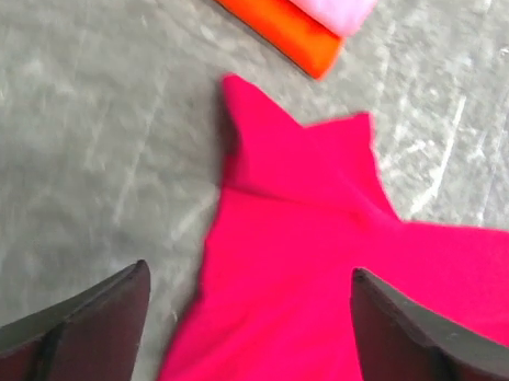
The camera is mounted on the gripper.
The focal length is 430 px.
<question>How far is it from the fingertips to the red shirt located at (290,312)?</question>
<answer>16 centimetres</answer>
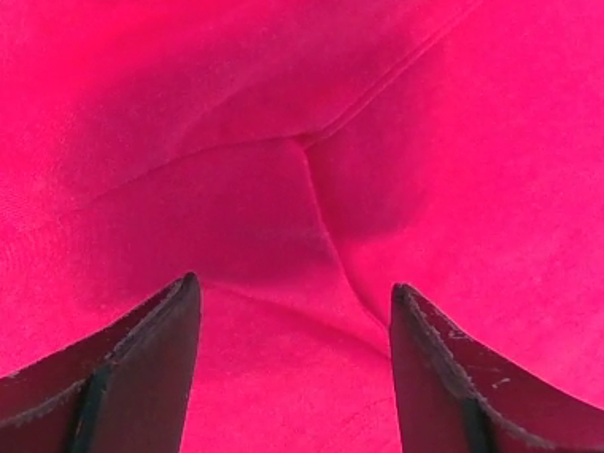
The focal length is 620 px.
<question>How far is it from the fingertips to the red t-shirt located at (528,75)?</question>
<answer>9 centimetres</answer>
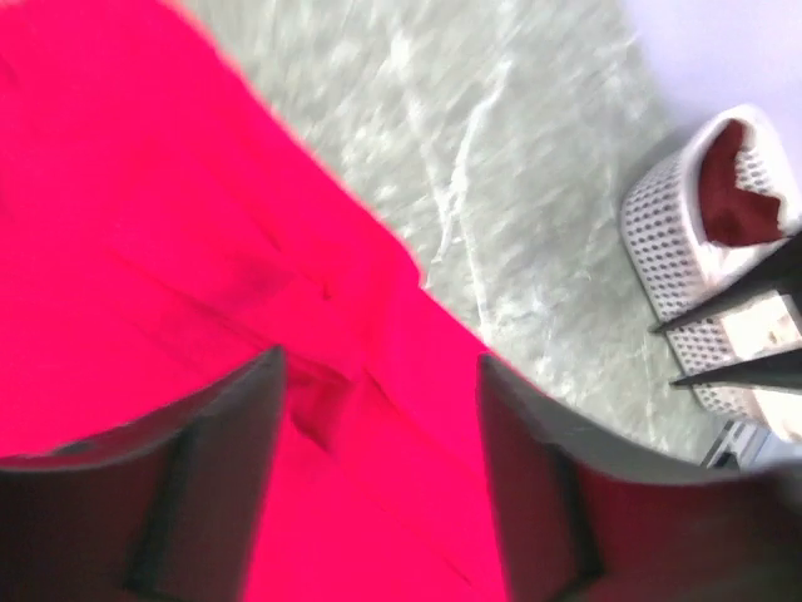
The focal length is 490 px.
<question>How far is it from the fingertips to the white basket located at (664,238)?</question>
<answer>44 centimetres</answer>
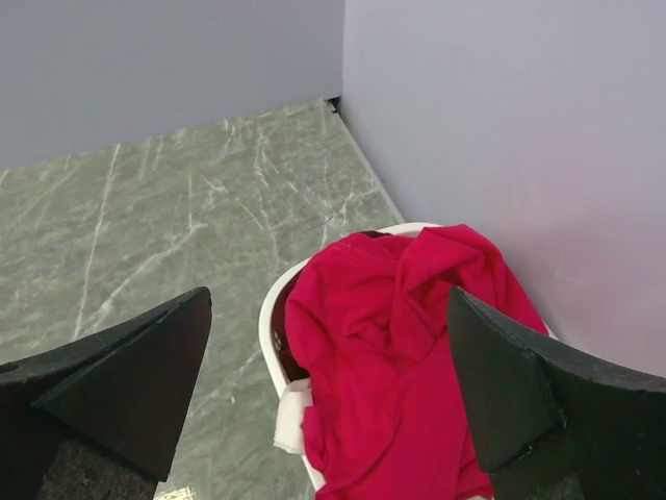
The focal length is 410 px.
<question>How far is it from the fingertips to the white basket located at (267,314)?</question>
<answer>23 centimetres</answer>
